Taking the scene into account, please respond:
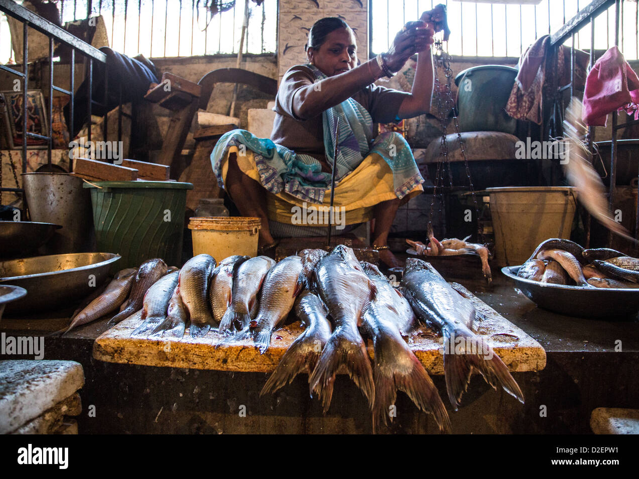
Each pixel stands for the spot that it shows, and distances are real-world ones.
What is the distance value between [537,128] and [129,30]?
7.49 meters

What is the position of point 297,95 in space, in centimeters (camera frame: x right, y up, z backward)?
(-19, 126, -324)

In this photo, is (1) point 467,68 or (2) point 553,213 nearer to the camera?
(2) point 553,213

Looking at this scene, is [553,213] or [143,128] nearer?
[553,213]

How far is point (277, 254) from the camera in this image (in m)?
3.44

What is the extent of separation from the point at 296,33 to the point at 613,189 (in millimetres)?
4544

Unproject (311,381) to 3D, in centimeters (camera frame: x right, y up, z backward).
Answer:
(-3, -50, -131)

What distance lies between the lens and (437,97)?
20.8ft

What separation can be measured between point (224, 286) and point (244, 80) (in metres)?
5.23

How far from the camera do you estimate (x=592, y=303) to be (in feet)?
6.58

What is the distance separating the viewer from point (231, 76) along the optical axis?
634cm

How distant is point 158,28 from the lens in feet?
22.5

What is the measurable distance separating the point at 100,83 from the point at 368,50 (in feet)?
13.9

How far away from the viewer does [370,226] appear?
4827mm

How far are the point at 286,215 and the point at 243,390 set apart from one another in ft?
7.57

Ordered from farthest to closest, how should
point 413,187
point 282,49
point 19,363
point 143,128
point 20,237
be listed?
point 143,128 → point 282,49 → point 413,187 → point 20,237 → point 19,363

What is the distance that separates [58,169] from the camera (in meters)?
5.58

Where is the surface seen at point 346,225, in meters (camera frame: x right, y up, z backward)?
(0.29, 0.15, -4.08)

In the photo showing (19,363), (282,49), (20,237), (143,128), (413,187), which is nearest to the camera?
(19,363)

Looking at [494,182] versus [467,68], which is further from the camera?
[467,68]

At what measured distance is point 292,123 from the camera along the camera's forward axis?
391cm

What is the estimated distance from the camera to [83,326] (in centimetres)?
194
